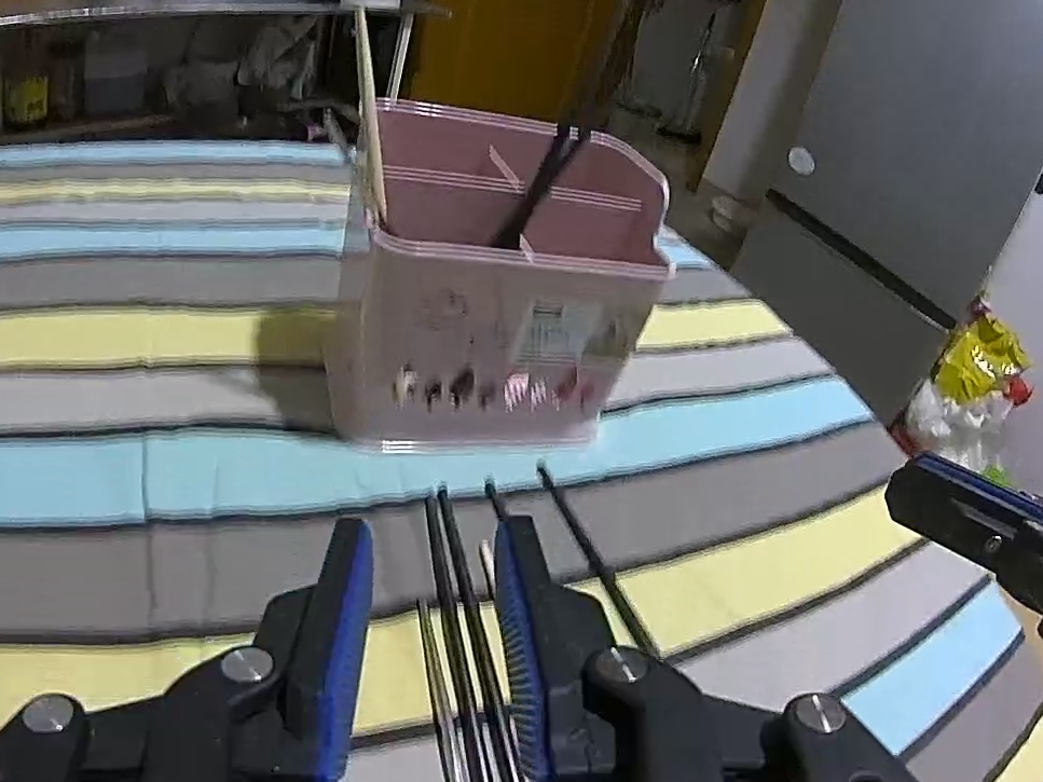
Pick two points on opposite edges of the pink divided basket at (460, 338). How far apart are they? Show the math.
Physical size ~ 17.0 cm
Edges: (478, 442), (529, 121)
Apparent size = sqrt((529 - 478)**2 + (442 - 121)**2) = 325 px
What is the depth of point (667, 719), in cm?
6.7
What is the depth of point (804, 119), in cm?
107.9
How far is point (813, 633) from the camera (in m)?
0.276
